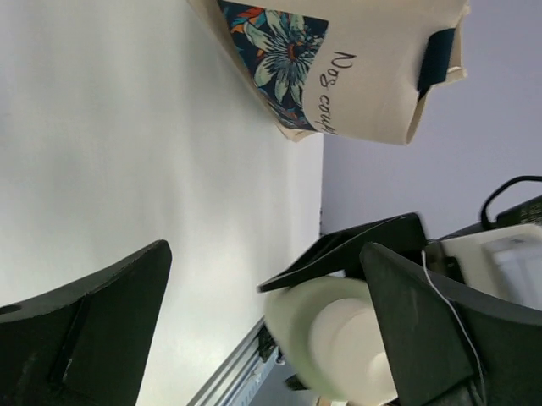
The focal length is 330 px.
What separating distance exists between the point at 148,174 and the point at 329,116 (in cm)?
17.2

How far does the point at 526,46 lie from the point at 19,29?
77.7 cm

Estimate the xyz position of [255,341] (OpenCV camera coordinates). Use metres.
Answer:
(-0.029, 0.228, 0.553)

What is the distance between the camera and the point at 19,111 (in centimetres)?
19.8

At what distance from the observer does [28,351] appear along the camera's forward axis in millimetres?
62

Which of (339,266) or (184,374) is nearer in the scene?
(339,266)

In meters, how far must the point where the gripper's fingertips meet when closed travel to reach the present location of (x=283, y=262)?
0.47

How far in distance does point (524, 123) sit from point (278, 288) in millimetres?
680

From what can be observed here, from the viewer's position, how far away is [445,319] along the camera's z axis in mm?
79

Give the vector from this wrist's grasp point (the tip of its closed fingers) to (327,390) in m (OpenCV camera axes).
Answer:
(0.031, 0.077, 0.022)

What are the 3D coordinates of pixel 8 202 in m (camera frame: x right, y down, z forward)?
(-0.162, -0.002, 0.200)

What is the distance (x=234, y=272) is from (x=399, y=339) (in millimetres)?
367

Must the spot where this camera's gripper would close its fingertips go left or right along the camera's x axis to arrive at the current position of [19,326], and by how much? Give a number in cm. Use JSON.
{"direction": "left", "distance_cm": 4.5}

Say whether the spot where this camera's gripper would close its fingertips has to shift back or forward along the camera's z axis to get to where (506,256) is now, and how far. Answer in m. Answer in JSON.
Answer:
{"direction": "forward", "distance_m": 0.020}

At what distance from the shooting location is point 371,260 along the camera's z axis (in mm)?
138

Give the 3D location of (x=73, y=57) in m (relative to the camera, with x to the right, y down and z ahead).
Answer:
(-0.135, -0.101, 0.222)

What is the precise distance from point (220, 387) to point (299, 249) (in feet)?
0.99

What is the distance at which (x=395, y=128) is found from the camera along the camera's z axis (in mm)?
269

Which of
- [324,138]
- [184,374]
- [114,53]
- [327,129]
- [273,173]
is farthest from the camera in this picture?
[324,138]

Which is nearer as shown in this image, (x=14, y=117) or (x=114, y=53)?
(x=14, y=117)

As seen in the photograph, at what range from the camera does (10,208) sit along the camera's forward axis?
20.2 centimetres

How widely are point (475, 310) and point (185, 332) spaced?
0.36m

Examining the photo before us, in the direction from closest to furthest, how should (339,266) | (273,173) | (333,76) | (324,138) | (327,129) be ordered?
1. (339,266)
2. (333,76)
3. (327,129)
4. (273,173)
5. (324,138)

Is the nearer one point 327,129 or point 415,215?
point 415,215

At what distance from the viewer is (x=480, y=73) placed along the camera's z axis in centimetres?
65.4

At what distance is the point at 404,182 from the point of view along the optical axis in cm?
78.4

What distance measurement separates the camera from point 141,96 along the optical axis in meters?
0.28
